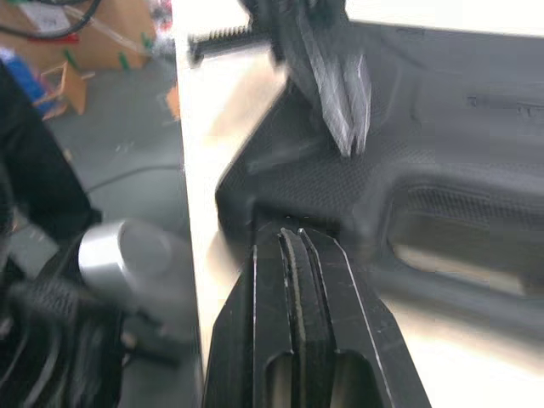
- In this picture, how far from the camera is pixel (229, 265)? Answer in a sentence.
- The depth of pixel (229, 265) is 184 mm.
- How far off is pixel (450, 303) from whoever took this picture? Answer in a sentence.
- Looking through the camera, pixel (450, 303) is about 138 mm away.
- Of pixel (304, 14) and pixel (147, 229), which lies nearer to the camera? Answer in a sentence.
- Out of pixel (304, 14) and pixel (147, 229), closest to the camera is pixel (304, 14).
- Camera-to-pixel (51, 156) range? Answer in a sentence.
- The camera's distance to pixel (51, 156) comes out to 811 mm.
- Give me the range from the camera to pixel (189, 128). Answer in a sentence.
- Pixel (189, 128) has a depth from the camera of 272 mm.
